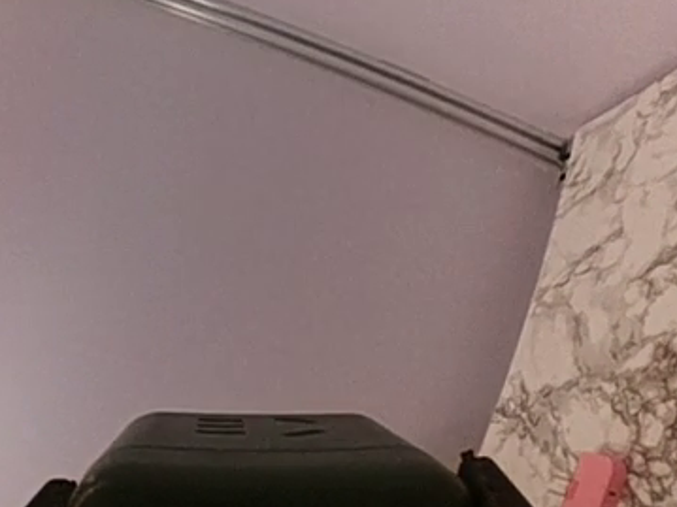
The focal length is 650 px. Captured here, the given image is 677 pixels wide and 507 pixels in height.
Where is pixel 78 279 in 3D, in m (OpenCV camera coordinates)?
(-0.311, 0.036, 0.740)

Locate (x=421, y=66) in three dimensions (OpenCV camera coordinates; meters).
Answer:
(0.108, -0.233, 0.795)

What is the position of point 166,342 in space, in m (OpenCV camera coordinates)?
(-0.201, 0.108, 0.751)

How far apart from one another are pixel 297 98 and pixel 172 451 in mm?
766

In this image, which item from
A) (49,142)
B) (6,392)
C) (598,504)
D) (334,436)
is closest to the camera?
(334,436)

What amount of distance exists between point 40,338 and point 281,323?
0.964 feet

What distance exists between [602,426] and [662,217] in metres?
0.185

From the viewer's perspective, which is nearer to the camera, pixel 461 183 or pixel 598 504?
pixel 598 504

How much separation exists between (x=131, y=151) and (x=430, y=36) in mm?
392

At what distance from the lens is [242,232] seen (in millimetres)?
784

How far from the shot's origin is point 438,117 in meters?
0.850

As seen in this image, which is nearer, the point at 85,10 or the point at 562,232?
the point at 562,232

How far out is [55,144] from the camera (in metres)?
0.755

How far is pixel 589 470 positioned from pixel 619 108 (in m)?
0.400

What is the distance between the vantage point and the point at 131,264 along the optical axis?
2.475 feet

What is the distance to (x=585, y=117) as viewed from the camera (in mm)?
761

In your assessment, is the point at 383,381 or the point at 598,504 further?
the point at 383,381

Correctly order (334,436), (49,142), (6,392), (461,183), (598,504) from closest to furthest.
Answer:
(334,436) < (598,504) < (6,392) < (49,142) < (461,183)

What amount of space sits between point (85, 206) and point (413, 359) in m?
0.447

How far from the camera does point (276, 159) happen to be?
0.804 meters

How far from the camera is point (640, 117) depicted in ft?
2.036

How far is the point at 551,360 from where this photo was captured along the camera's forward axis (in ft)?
2.101

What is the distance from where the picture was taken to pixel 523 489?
23.02 inches
